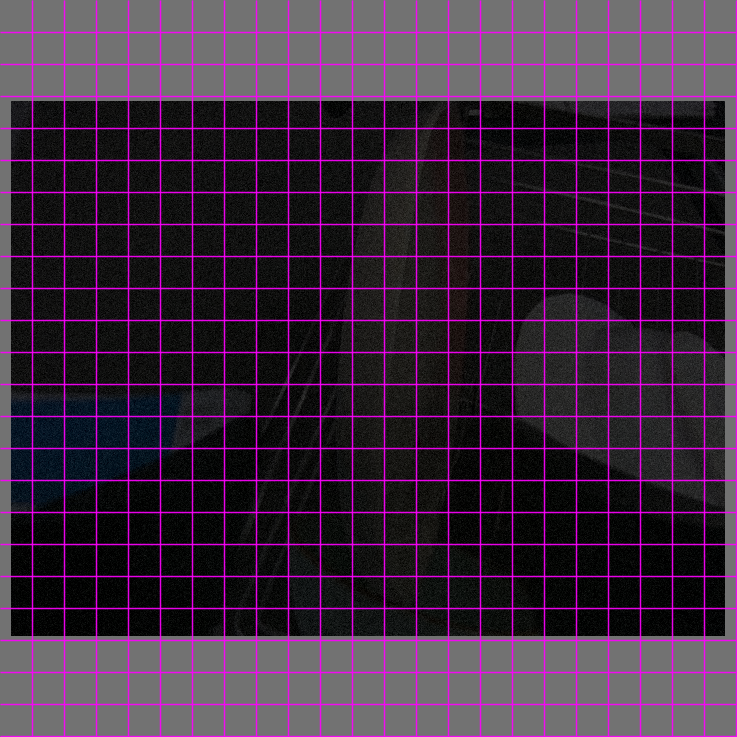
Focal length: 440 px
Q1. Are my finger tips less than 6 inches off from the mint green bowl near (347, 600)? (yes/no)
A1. yes

